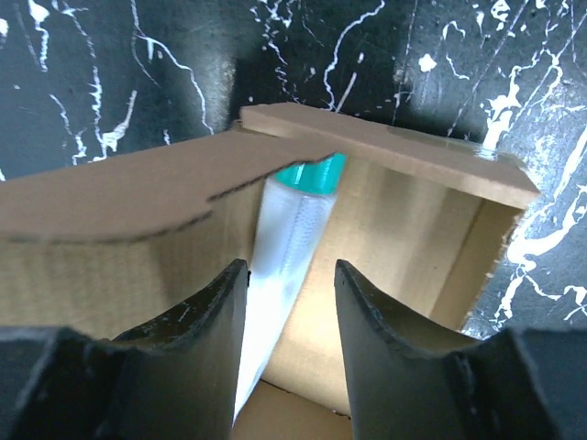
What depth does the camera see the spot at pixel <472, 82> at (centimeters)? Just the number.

14.4

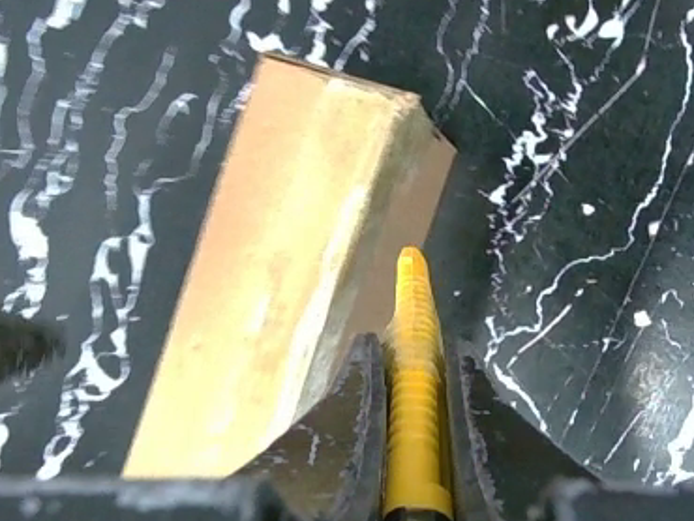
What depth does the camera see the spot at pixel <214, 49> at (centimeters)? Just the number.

34.8

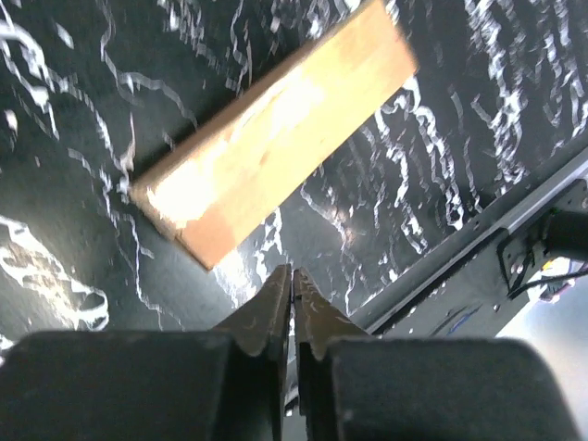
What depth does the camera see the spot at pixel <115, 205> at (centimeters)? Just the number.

24.2

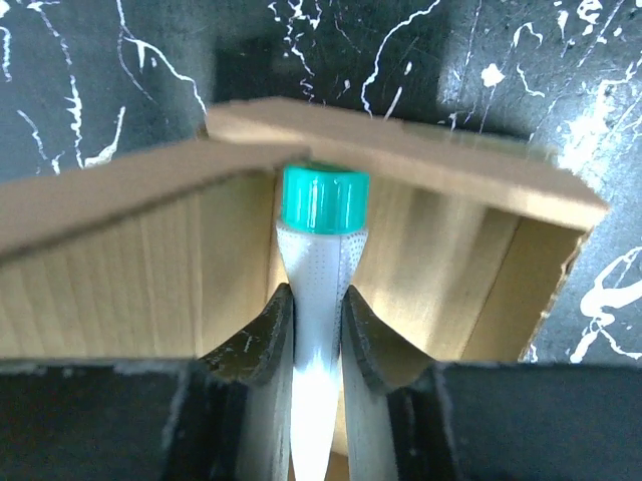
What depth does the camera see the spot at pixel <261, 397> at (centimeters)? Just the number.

6.4

